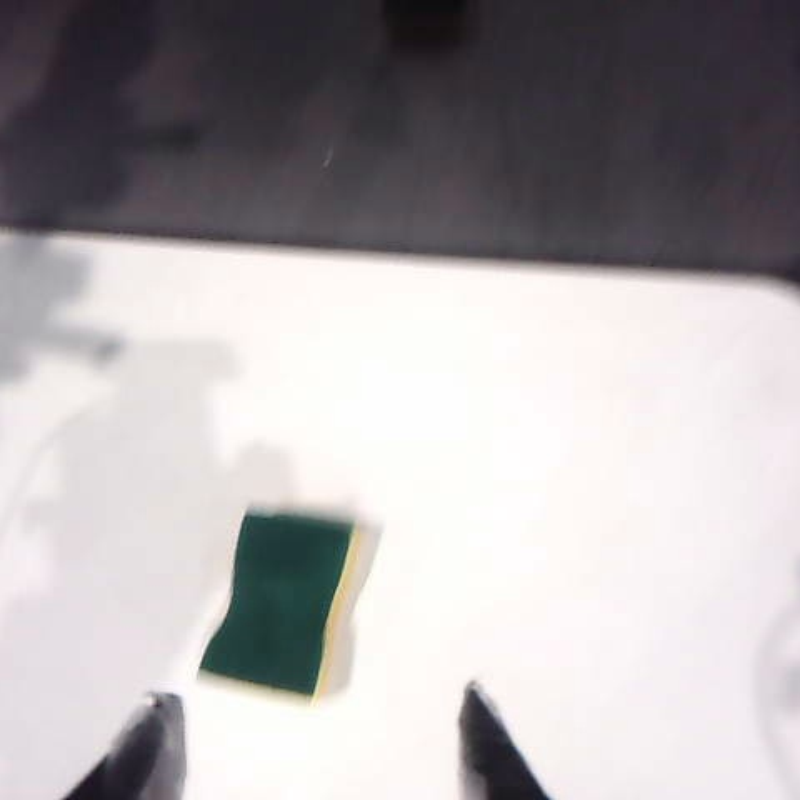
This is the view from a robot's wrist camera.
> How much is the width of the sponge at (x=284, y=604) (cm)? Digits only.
7.4
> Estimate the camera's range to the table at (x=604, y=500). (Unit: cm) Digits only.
45.7
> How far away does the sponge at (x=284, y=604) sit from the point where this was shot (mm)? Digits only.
442
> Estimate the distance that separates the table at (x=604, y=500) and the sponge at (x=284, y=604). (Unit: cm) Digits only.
20.0
